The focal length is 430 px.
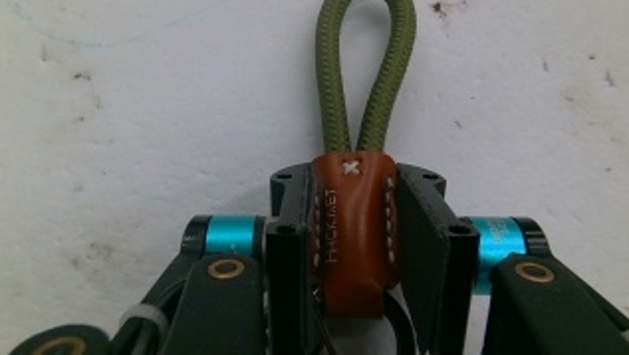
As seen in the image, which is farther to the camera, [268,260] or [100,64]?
[100,64]

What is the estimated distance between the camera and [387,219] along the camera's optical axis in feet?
0.30

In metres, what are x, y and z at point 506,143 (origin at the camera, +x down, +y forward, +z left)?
(-0.010, 0.128, -0.057)

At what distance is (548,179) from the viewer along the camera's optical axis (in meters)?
0.12

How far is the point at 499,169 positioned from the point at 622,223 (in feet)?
0.12

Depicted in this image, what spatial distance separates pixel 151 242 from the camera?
0.11 metres

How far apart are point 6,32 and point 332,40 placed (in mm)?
103

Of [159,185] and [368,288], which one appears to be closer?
[368,288]

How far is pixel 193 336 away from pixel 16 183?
3.57 inches

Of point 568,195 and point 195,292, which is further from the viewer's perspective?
point 568,195

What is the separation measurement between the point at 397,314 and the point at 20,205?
10.1 centimetres

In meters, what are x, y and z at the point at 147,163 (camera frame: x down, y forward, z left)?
(-0.004, 0.120, 0.046)

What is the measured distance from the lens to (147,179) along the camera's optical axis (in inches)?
4.65

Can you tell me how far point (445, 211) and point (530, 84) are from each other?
8.1 cm

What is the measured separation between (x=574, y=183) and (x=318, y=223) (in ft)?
0.27

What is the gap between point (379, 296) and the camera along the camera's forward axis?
8.6cm

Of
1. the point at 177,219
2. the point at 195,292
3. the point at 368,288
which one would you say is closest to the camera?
the point at 195,292

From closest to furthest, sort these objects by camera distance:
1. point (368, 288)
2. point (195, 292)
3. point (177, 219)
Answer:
point (195, 292) → point (368, 288) → point (177, 219)

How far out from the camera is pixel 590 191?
0.405 feet

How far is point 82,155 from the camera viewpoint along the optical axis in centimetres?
11.9

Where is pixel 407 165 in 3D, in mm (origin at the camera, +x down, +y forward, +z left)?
(-3, 95, -21)

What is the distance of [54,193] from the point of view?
115 mm

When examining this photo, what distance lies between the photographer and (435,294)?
7.4 centimetres
